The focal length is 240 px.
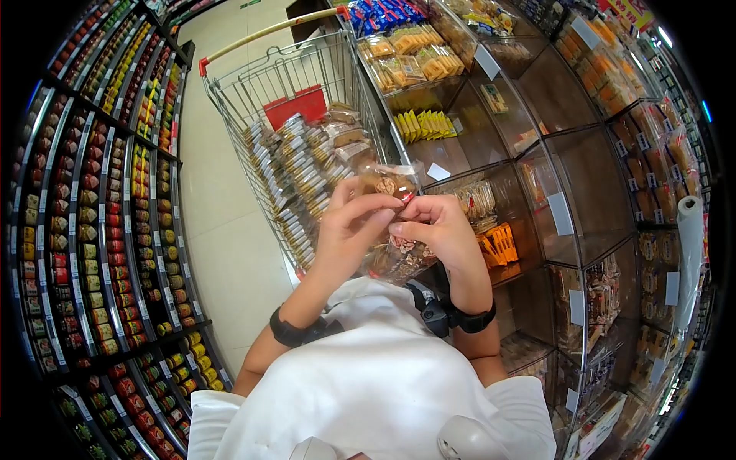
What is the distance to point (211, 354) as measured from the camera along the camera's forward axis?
3.678 ft

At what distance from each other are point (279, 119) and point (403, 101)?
458 millimetres

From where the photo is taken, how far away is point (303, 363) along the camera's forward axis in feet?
0.675

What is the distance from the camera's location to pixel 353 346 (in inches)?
9.31

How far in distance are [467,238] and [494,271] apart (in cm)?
55.4

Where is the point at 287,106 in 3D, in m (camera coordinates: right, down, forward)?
(-0.287, -0.469, 0.733)

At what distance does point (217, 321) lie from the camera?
1287mm

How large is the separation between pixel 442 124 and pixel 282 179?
1.875 feet

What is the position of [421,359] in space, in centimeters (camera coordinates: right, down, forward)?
(5.7, 12.8, 21.4)

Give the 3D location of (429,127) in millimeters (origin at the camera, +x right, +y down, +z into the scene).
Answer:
(213, -367, 723)

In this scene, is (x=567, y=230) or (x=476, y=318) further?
(x=567, y=230)

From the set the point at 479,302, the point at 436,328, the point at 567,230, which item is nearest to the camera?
the point at 479,302

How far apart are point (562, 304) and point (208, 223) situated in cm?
202.8

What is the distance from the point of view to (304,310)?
10.00 inches

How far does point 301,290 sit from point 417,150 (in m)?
0.692

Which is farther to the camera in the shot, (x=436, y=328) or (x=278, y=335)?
(x=436, y=328)

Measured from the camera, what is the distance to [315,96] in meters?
0.744

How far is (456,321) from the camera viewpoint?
281 mm

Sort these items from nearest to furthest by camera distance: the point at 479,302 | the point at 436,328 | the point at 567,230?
1. the point at 479,302
2. the point at 436,328
3. the point at 567,230

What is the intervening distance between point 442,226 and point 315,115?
2.655 ft

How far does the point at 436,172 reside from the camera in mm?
762

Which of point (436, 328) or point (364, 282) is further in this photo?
point (364, 282)

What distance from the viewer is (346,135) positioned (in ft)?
2.274
